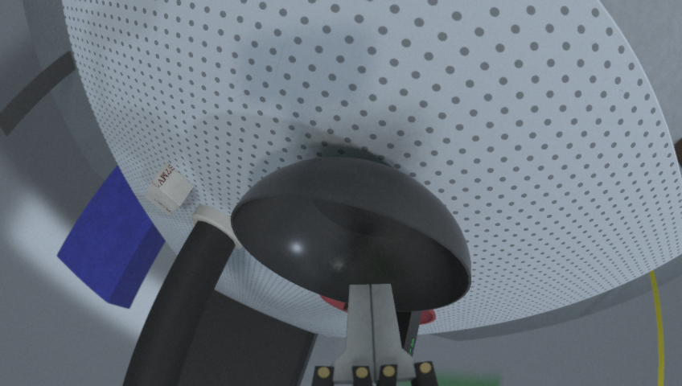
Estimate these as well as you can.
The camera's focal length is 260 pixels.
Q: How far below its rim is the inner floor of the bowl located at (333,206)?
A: about 6.2 centimetres
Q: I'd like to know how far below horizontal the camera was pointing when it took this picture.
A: about 36°
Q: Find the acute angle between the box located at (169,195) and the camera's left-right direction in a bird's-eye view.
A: about 40°
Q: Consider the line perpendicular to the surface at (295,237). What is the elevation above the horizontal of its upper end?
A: about 36°
